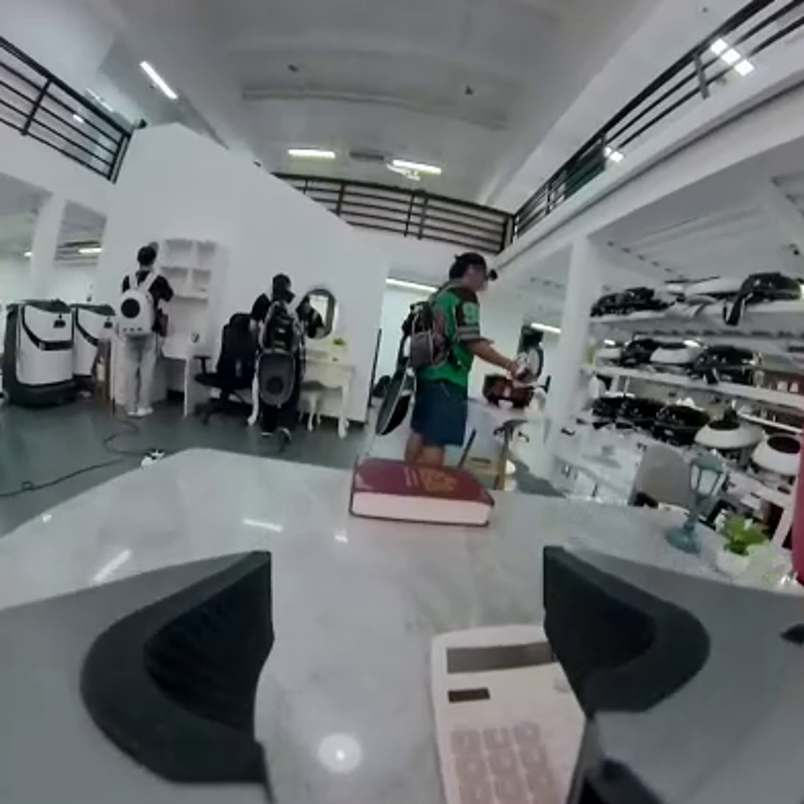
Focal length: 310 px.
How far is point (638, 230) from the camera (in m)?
2.110
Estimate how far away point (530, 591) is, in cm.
32.8
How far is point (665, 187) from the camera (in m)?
1.465
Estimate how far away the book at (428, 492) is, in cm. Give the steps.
Actual span ≈ 22.1 cm
Edge pixels: (352, 485), (491, 498)
Span in pixels = sqrt((491 - 352)^2 + (498 - 485)^2) = 140 px
Distance from the camera = focal length * actual span / span in pixels = 310 * 22.1 / 140 = 48.9 cm
